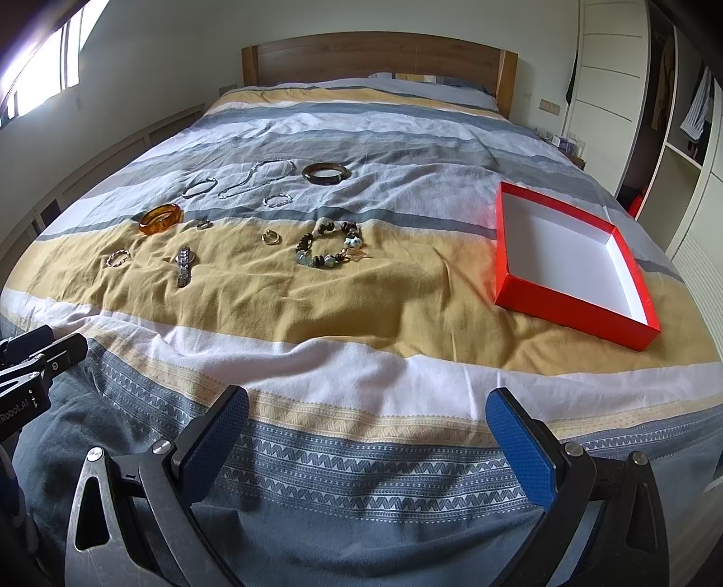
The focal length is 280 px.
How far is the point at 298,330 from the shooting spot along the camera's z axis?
204 mm

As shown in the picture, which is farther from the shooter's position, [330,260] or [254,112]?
[254,112]

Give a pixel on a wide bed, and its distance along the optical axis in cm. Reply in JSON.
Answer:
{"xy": [362, 316], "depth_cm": 21.9}

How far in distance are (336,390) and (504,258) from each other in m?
0.18

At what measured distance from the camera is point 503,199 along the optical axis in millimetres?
339

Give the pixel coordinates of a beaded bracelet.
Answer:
(329, 245)

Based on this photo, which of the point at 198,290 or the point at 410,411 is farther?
the point at 198,290

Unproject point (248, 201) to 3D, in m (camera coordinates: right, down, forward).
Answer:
(-0.169, -0.149, 0.347)

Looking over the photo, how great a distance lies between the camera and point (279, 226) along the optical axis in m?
0.31

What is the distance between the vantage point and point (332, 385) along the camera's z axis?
179 millimetres

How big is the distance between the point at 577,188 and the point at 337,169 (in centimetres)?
52.3

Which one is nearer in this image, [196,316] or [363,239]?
[196,316]

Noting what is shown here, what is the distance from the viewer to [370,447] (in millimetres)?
150

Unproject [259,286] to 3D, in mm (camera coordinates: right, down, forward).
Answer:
(-92, -18, 224)

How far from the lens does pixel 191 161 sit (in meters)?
0.52

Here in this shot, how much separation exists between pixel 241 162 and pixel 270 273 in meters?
0.38

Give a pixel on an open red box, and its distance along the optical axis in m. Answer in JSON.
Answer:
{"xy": [570, 258], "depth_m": 0.285}

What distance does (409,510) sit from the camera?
0.412ft

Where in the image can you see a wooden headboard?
[380, 57]

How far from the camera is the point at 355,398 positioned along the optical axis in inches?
6.81

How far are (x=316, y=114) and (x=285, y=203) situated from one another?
721 mm
